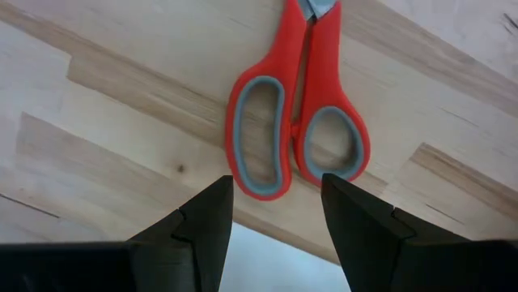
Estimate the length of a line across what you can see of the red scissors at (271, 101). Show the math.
Physical size ≈ 5.8 cm
Endpoints: (227, 111), (341, 86)
Apparent size = √((341 − 227)² + (111 − 86)²) = 117 px
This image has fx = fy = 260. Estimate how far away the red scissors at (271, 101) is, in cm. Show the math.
Distance from the camera = focal length × physical size ÷ apparent size = 260 × 5.8 ÷ 117 = 12.9 cm
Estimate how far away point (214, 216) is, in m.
0.077
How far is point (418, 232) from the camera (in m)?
0.060
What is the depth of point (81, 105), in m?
0.145
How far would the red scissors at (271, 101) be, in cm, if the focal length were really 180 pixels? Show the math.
Distance from the camera = focal length × physical size ÷ apparent size = 180 × 5.8 ÷ 117 = 8.9 cm
